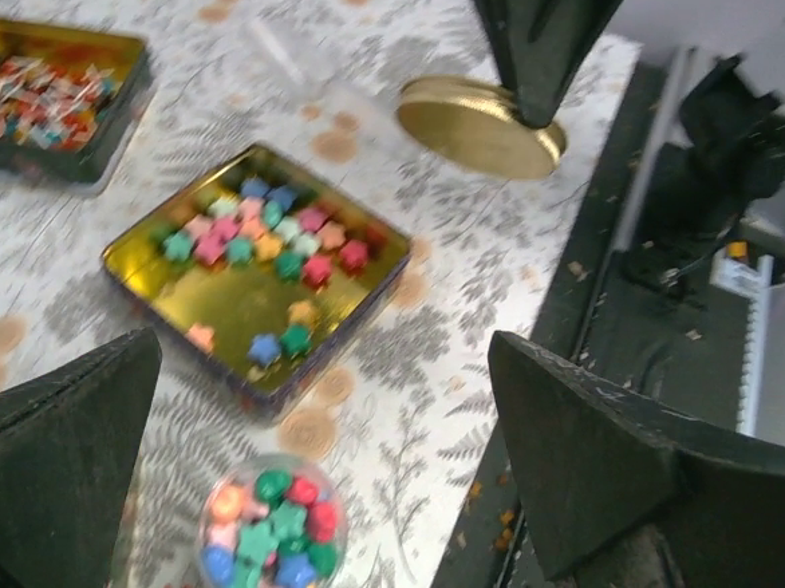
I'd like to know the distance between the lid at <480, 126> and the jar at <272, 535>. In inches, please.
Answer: 9.7 inches
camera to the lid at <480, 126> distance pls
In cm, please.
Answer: 25.2 centimeters
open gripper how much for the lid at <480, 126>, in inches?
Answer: 1.6 inches
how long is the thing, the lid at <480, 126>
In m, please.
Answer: 0.079 meters
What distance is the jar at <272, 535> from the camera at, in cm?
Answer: 32.8 centimeters
